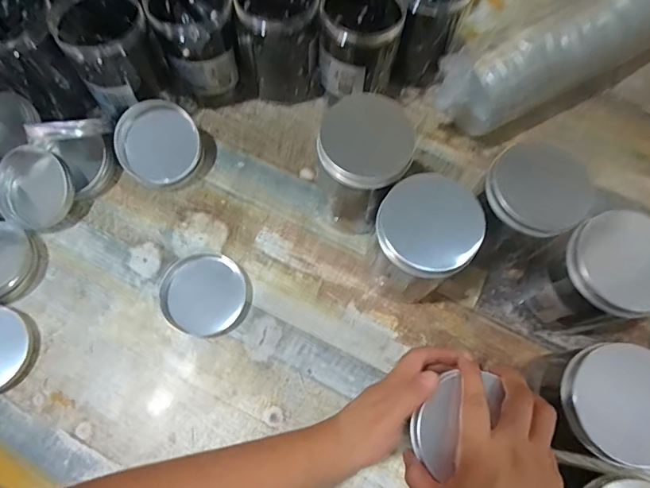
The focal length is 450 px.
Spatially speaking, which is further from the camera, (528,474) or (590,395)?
(590,395)

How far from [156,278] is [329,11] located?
36.3 centimetres

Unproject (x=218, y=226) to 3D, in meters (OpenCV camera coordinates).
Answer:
(-0.133, -0.022, 0.562)

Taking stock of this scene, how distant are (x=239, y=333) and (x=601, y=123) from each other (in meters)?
0.552

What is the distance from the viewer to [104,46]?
46.5 cm

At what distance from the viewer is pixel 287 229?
1.839 ft

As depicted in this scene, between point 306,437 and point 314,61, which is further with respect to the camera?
point 314,61

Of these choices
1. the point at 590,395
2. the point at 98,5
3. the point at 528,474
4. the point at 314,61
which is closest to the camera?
the point at 528,474

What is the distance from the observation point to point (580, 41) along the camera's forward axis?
54.9 centimetres

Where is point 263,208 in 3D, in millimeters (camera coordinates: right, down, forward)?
(-77, -44, 568)

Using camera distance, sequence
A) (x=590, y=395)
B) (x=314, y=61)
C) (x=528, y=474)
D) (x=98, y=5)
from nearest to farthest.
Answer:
1. (x=528, y=474)
2. (x=590, y=395)
3. (x=98, y=5)
4. (x=314, y=61)

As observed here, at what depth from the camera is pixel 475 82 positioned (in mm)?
512

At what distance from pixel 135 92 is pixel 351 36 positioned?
263 millimetres

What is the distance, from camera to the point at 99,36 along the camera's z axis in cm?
47.4

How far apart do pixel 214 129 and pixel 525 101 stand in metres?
0.397

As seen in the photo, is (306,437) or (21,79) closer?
(306,437)

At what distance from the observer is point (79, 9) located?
1.652 feet

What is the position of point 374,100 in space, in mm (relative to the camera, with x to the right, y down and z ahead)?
(48, -138, 437)

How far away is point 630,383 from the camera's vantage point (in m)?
0.386

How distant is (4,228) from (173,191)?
0.670 ft

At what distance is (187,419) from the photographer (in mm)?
487

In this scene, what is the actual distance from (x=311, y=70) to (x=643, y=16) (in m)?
0.417

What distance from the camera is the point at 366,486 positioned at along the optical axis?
0.470m
